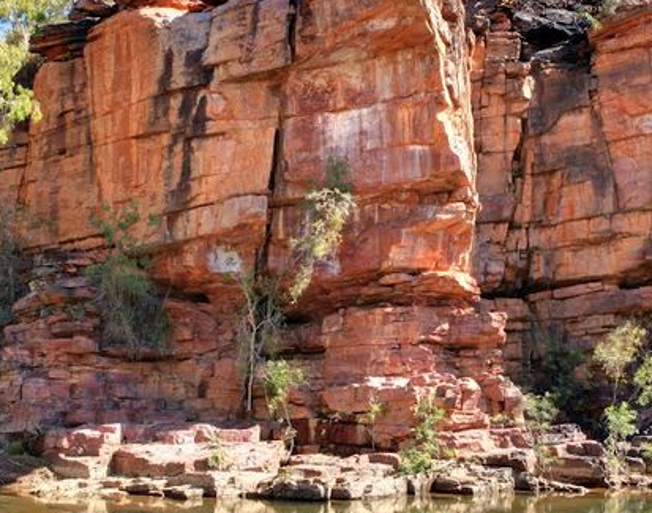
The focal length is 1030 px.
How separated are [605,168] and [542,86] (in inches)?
129

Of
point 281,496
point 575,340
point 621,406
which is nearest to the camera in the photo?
point 281,496

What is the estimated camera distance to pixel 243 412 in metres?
25.2

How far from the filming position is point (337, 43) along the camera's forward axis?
84.2 feet

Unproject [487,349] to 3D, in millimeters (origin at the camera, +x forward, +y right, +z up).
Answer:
(24725, 3864, -2219)

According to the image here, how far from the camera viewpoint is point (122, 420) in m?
24.4

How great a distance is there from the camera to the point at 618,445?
22.8m

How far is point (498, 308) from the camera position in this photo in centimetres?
2859

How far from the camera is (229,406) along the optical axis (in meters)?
25.5

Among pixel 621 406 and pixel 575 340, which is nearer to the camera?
pixel 621 406

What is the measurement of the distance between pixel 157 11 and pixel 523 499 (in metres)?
16.4

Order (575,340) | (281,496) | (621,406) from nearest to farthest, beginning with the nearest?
(281,496) < (621,406) < (575,340)

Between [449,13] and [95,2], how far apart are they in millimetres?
11155

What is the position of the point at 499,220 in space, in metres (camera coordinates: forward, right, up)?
(29.63, 5.04, 1.06)

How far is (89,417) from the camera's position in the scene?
79.2 ft

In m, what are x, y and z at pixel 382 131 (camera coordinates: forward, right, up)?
(25.39, 1.41, 3.10)

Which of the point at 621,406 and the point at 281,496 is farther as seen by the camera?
the point at 621,406

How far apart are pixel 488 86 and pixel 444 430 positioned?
11754 mm

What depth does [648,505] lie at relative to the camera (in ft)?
63.2

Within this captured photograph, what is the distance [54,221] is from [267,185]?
23.3ft

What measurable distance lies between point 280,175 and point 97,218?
556 cm

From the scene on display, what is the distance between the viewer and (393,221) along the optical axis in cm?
2516
